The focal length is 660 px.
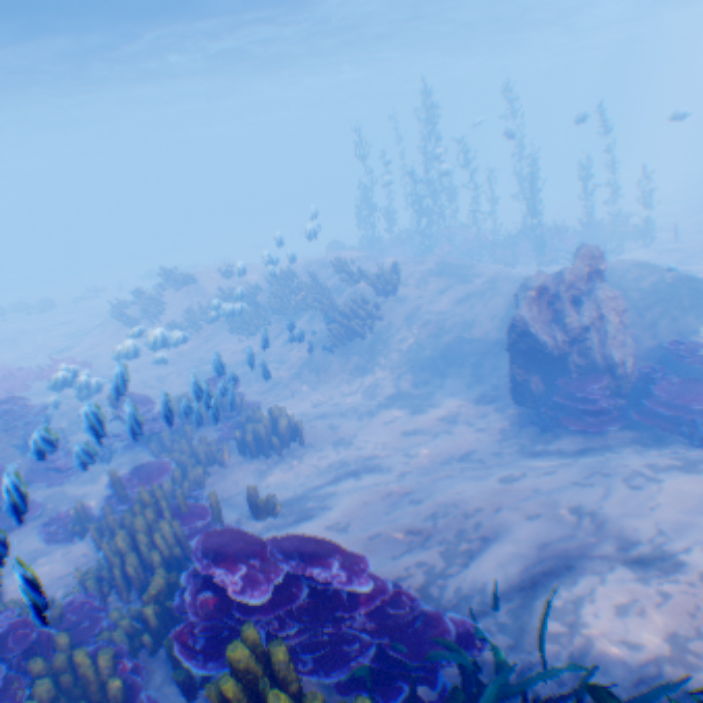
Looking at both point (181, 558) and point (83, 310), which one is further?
point (83, 310)

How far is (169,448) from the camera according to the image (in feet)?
44.0

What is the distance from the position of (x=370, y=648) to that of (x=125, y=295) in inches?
1458

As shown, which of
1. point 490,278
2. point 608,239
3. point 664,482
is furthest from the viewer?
point 608,239

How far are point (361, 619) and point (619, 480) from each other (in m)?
3.28

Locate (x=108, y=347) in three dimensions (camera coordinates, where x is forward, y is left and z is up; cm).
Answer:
(2407, 919, 18)

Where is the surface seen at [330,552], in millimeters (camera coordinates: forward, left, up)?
(5719, 210, -1706)

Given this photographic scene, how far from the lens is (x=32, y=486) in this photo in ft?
42.6

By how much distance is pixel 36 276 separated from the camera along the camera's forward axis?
64321 mm

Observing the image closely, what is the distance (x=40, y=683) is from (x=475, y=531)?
14.5 feet

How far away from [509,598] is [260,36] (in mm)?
35350

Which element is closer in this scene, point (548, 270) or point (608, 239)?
point (548, 270)

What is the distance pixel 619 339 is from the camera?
38.5ft

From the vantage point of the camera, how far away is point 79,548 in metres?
10.2

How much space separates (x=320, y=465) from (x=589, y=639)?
723cm

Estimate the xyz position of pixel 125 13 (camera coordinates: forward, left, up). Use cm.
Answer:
(2585, 929, 1380)

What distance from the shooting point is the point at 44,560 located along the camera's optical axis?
10040 millimetres

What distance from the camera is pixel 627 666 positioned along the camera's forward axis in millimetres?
4913

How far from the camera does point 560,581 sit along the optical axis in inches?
232

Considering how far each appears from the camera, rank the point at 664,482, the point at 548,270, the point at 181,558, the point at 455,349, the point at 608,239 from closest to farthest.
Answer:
1. the point at 664,482
2. the point at 181,558
3. the point at 455,349
4. the point at 548,270
5. the point at 608,239

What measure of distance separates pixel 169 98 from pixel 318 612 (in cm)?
5162

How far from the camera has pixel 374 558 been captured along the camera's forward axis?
717cm

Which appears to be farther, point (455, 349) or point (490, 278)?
point (490, 278)
